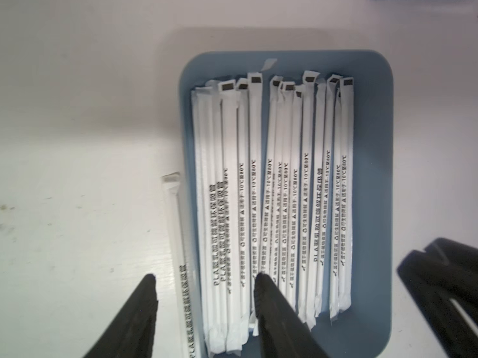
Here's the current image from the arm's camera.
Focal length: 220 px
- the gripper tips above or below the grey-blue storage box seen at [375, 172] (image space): below
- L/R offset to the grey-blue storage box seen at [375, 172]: right: 7 in
